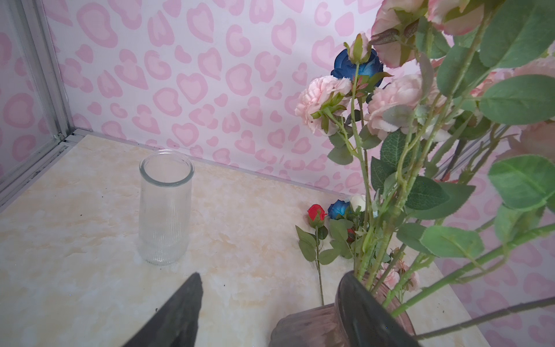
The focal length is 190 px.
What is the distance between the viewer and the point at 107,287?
31.1cm

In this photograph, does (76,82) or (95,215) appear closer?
(95,215)

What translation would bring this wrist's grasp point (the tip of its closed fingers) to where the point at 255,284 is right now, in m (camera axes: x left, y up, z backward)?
(0.028, -0.163, -0.304)

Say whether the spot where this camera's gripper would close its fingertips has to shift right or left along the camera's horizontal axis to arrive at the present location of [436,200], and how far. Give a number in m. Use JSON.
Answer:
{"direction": "right", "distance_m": 0.149}

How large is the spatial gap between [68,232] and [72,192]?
0.296 feet

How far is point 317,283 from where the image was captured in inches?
17.83

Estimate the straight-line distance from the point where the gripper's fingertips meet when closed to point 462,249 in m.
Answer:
0.16

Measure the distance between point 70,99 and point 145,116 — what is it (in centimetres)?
17.1

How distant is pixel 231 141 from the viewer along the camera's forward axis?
59.6 centimetres

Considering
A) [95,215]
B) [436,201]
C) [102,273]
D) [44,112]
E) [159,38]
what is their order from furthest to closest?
1. [44,112]
2. [159,38]
3. [95,215]
4. [102,273]
5. [436,201]

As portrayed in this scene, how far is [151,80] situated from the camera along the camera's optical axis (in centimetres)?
47.4

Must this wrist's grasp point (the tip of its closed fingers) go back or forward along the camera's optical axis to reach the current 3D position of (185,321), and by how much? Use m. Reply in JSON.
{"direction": "back", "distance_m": 0.018}

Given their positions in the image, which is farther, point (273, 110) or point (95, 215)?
point (273, 110)

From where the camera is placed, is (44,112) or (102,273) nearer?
(102,273)

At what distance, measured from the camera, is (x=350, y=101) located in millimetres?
270

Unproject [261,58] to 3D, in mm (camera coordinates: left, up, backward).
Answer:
(20, 258, -466)

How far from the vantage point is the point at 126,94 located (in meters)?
0.49

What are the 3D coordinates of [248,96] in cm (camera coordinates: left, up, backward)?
(5.9, 19.2, -51.7)

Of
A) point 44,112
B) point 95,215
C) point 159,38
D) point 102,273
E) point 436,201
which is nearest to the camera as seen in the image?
point 436,201

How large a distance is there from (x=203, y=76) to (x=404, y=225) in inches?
19.47

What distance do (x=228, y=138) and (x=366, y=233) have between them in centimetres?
46.4

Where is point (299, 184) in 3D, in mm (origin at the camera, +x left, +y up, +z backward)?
(-104, -36, -701)

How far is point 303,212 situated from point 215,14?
20.28 inches

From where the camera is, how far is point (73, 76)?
45.4 cm

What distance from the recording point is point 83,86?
1.535ft

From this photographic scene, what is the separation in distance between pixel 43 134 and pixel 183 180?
49.3 cm

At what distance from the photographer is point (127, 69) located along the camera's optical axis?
45.4cm
